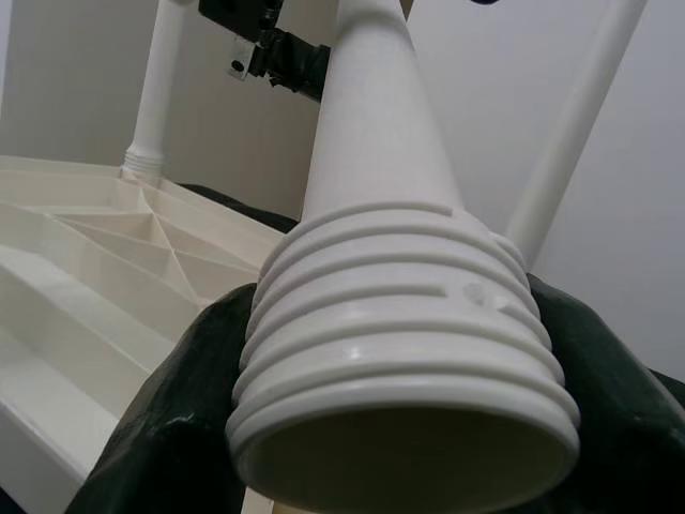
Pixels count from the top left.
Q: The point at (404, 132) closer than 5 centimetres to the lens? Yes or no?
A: no
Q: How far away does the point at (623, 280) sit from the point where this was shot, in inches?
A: 20.4 inches
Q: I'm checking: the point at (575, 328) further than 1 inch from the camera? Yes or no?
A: yes
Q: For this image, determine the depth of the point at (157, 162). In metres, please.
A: 0.565 metres
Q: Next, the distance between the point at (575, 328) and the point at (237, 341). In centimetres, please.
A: 5.3 centimetres
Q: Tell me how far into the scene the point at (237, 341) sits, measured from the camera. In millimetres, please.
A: 68 millimetres
